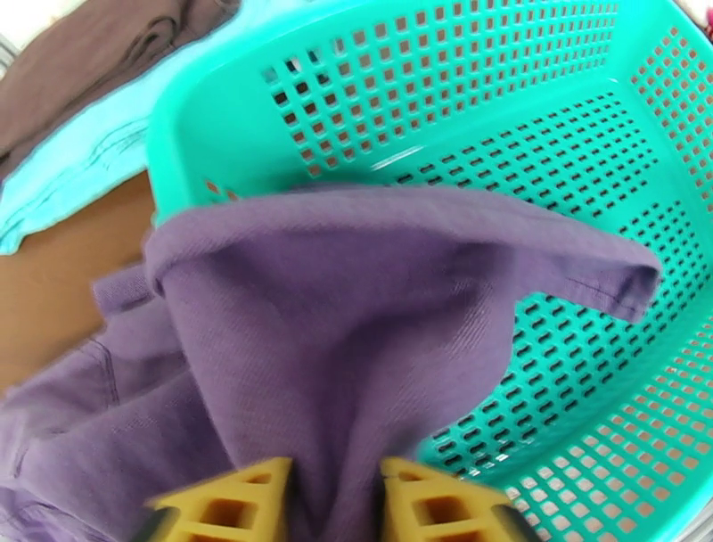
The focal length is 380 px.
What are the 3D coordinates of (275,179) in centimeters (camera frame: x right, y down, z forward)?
(-3.3, -5.2, 18.6)

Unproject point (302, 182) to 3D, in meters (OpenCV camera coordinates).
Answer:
(-0.021, -0.054, 0.201)

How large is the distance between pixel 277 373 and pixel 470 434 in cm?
13.8

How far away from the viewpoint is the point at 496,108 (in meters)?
0.205

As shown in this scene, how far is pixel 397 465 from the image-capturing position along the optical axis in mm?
82

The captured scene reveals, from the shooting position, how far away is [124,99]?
0.221 metres

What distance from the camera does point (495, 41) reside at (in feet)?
0.513

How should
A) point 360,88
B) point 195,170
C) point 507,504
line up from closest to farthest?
point 507,504, point 195,170, point 360,88

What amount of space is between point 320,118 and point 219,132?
0.050 meters

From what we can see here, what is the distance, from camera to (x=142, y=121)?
0.213m

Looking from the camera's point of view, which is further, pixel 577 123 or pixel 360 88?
pixel 577 123

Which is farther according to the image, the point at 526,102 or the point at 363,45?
the point at 526,102

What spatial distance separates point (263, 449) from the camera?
0.086 meters

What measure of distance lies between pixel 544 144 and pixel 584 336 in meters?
0.123

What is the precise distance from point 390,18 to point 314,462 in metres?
0.165

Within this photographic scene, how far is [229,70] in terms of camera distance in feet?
0.412

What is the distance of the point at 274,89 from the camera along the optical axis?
5.60 inches

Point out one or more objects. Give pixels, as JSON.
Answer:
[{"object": "purple fabric", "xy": [356, 339]}]
